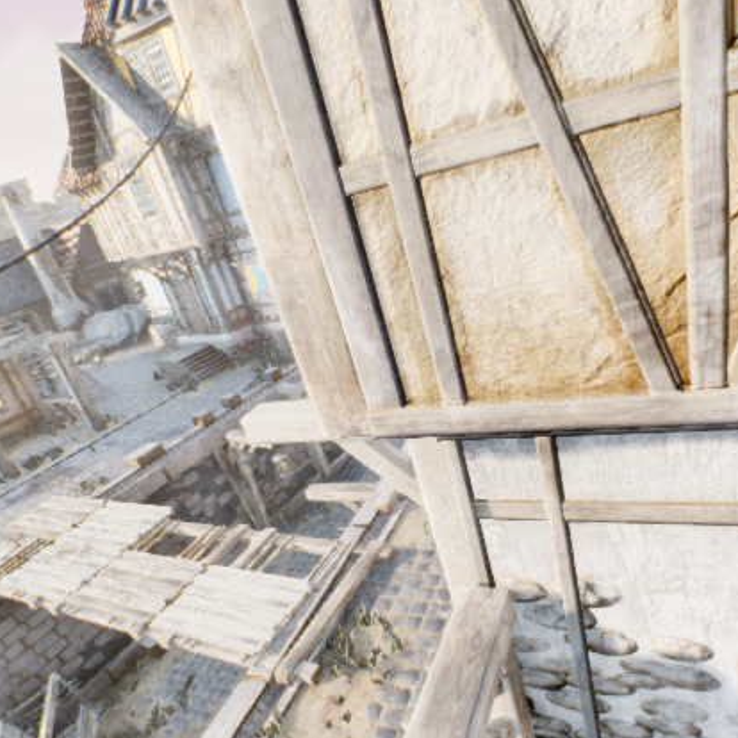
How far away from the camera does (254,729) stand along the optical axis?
19.1ft

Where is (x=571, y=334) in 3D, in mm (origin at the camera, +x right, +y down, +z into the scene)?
(716, -111, 2008)

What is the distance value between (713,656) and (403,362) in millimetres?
2068

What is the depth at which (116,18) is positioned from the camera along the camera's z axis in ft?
22.9

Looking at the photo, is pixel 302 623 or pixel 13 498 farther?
pixel 13 498

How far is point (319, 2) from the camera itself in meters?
1.94

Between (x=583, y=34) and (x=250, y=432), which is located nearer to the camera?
(x=583, y=34)

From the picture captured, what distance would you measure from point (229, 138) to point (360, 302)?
0.76 meters

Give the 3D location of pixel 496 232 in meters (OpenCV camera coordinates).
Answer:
(0.44, -0.45, 1.98)

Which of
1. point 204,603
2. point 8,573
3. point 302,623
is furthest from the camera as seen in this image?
point 8,573

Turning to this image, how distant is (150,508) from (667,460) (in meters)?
10.6

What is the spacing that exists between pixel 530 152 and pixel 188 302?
20.4 m

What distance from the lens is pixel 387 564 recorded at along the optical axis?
7836 mm

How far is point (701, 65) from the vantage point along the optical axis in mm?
1558

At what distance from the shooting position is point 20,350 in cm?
1640

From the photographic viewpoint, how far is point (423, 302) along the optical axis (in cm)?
215

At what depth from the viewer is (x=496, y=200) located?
194 cm

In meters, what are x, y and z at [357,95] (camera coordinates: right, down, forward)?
(-0.03, -0.88, 2.00)

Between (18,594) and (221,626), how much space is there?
4.61 m

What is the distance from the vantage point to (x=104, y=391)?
68.8ft

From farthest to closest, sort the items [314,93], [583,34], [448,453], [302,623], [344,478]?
[344,478]
[302,623]
[448,453]
[314,93]
[583,34]

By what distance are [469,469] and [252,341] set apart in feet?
61.3

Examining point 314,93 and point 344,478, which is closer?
point 314,93
